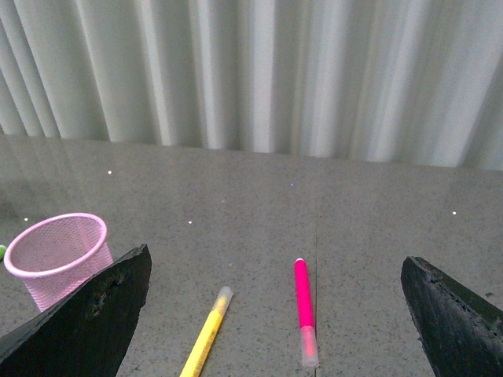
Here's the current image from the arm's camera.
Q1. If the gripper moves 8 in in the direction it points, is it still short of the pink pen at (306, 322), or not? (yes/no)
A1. no

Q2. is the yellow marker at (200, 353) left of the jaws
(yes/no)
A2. yes

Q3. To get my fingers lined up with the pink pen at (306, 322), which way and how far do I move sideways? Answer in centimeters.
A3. right: 4.9

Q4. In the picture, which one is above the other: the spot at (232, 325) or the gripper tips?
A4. the gripper tips

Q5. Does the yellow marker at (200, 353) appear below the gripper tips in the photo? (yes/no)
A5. yes

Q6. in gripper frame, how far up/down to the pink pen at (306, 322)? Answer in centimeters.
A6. down: 21.1

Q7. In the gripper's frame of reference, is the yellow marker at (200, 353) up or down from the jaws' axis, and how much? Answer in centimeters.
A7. down: 20.9

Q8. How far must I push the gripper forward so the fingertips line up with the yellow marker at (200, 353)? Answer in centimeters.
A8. 10.2

